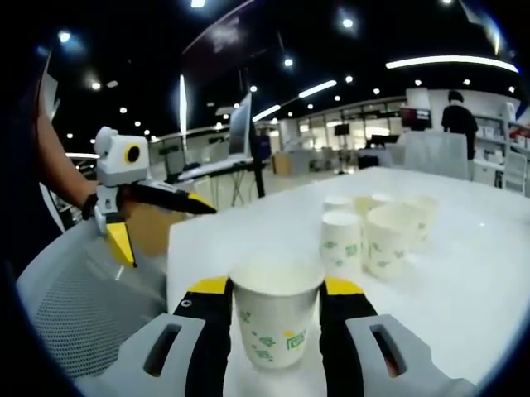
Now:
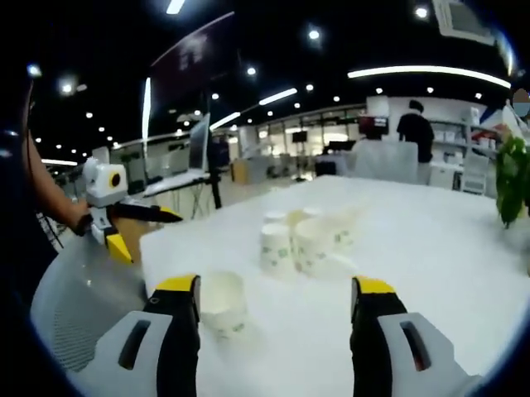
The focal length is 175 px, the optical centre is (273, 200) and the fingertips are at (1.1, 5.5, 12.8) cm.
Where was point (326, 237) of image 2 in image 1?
[408, 228]
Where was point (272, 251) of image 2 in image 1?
[338, 246]
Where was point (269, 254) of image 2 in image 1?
[333, 250]
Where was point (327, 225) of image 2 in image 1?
[408, 213]
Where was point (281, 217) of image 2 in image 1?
[345, 203]
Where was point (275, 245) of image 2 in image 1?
[342, 238]
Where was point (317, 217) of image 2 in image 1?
[389, 203]
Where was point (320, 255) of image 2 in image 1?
[399, 253]
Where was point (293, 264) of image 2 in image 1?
[360, 266]
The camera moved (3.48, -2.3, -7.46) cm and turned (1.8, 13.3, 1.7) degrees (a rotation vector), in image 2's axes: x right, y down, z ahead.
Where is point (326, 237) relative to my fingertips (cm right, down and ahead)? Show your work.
Same point in image 1: (408, 228)
Lens distortion: too large to triangulate
Depth: about 26.6 cm
Right of the camera: about 8.4 cm
Down from the camera: about 5.9 cm
Offset = (right, down, depth) - fingertips = (8.4, 5.9, 26.6) - (1.1, 5.5, 12.8) = (7.3, 0.4, 13.8) cm
Between the fingers? no
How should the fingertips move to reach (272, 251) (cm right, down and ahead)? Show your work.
Same point in image 1: (338, 246)
Lens distortion: too large to triangulate
Depth: about 28.4 cm
Right of the camera = (x - centre x) * depth / focal length = (272 - 273) * 28.4 / 175 = -0.2 cm
Down from the camera = (y - centre y) * depth / focal length = (251 - 200) * 28.4 / 175 = 8.3 cm
Offset = (right, down, depth) - fingertips = (-0.2, 8.3, 28.4) - (1.1, 5.5, 12.8) = (-1.3, 2.8, 15.6) cm
Between the fingers? no
